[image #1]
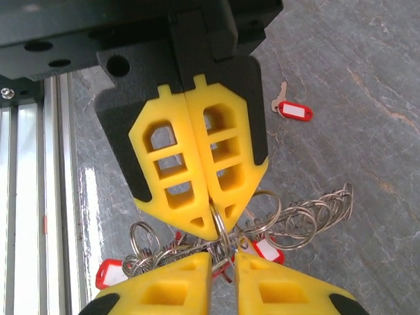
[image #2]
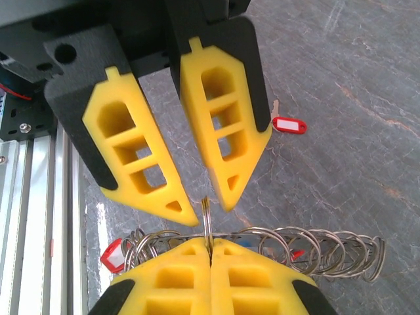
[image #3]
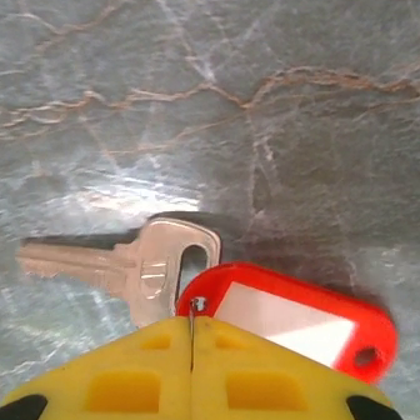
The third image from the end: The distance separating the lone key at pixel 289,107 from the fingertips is thirty centimetres.
